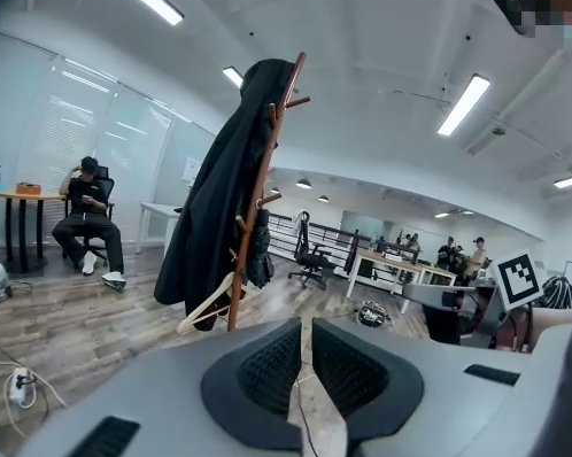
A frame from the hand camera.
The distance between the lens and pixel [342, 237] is 3.9 meters.
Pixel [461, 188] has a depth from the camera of 2.5 meters.
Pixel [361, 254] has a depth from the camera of 2.6 meters.
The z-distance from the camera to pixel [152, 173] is 2.6 meters.
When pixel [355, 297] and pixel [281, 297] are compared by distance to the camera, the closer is pixel [281, 297].
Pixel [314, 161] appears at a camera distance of 3.9 meters.
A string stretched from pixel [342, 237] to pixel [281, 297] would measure 2.3 meters.
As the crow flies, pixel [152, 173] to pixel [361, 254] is 3.8 meters.
